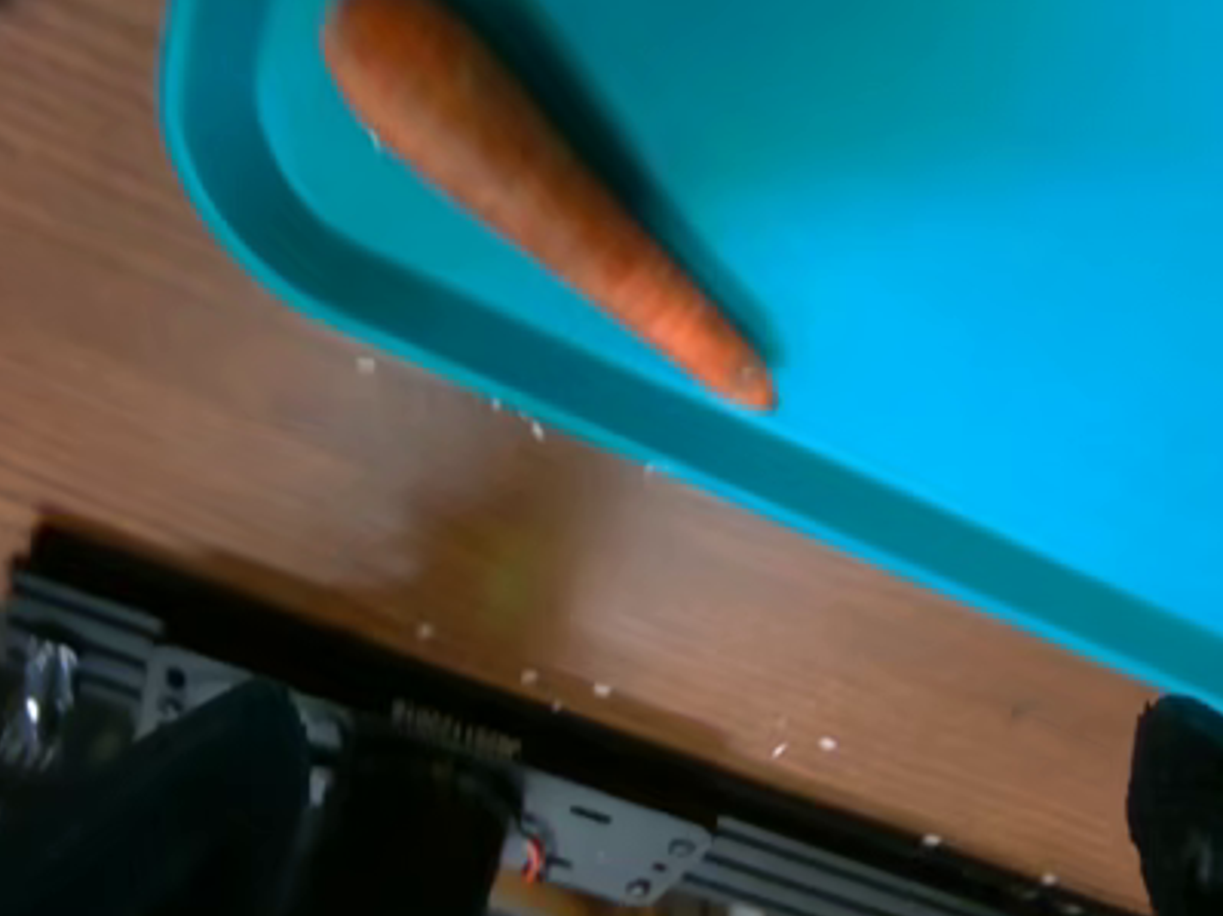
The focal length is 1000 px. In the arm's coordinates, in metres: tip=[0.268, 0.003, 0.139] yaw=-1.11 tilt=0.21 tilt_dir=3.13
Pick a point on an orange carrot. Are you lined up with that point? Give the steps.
Orange carrot: pixel (433, 93)
Spot straight below the gripper: (788, 130)
Offset right in the image: about -0.066 m
Offset up in the image: about 0.015 m
Image right, in the arm's axes = (cos(yaw), sin(yaw)) = (cos(-1.11), sin(-1.11)) = (0.445, -0.896)
Image up, in the arm's axes = (-sin(yaw), cos(yaw)) = (0.896, 0.445)
Move = offset right * image right + offset up * image up = -0.066 * (0.445, -0.896) + 0.015 * (0.896, 0.445) = (-0.016, 0.066) m
Target = tip + move = (0.268, 0.003) + (-0.016, 0.066) = (0.252, 0.069) m
Distance to move = sqrt((-0.016)^2 + 0.066^2) = 0.068 m
Lined up (within 0.02 m)? 0.068 >= 0.02, so no
